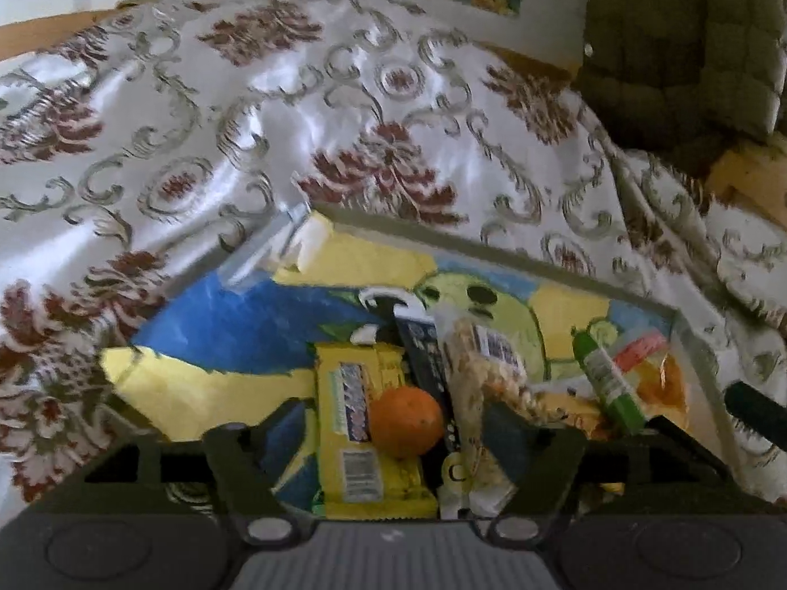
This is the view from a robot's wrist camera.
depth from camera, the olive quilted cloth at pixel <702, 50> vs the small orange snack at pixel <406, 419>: farther
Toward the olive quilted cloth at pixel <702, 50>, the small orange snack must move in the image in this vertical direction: up.
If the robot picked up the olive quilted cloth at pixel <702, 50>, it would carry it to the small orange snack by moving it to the left in the frame.
